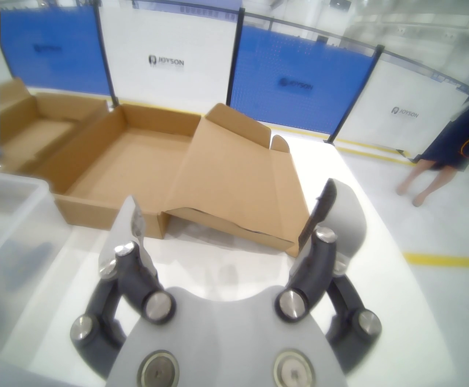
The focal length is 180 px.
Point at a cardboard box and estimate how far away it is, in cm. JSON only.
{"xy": [215, 171], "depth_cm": 33.7}
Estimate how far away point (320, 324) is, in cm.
22.7
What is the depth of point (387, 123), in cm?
232.1
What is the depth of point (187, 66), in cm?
196.2
